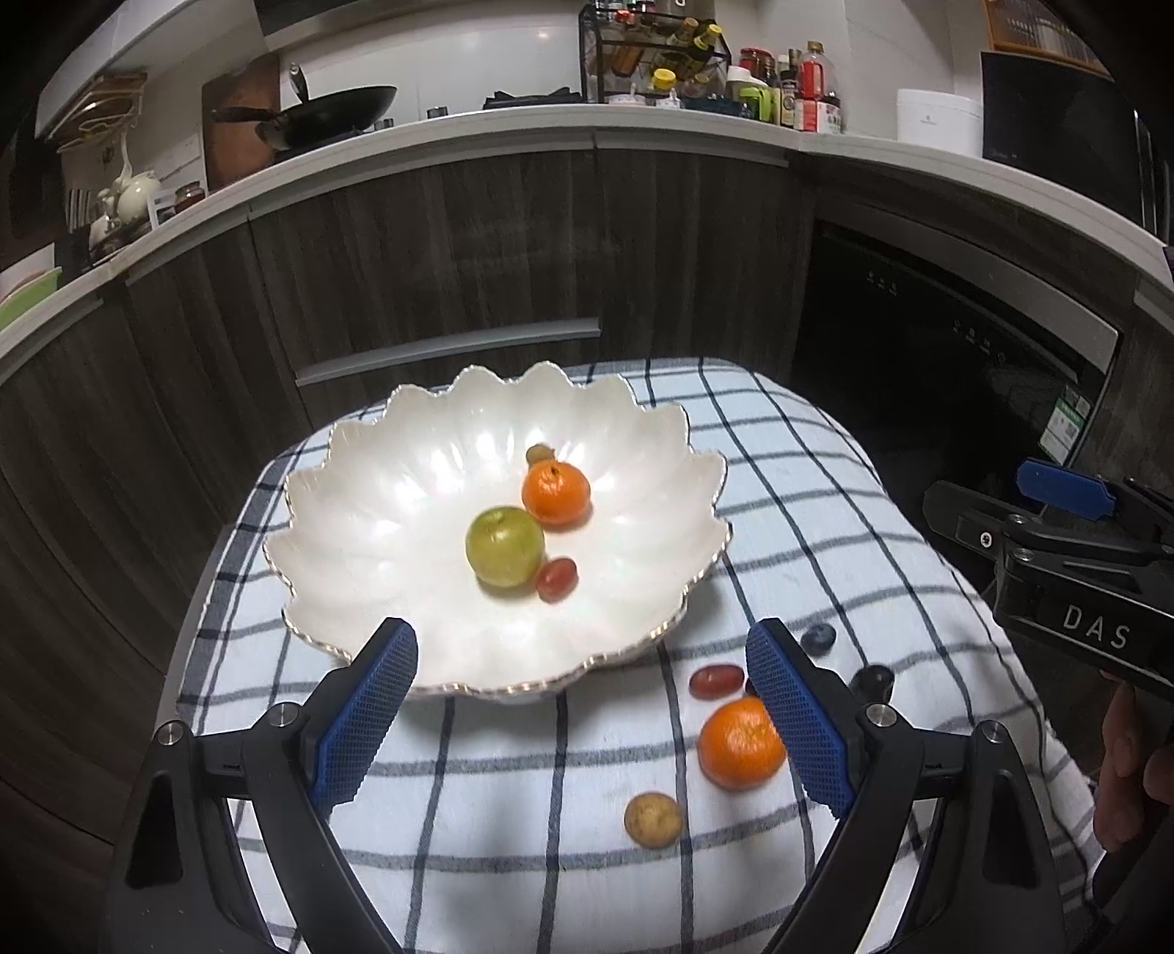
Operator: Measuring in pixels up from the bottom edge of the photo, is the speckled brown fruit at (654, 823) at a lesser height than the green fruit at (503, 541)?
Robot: Yes.
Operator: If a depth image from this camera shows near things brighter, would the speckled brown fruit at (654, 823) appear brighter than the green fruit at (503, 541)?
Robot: Yes.
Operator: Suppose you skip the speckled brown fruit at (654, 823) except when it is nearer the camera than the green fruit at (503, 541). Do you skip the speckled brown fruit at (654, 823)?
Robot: No.
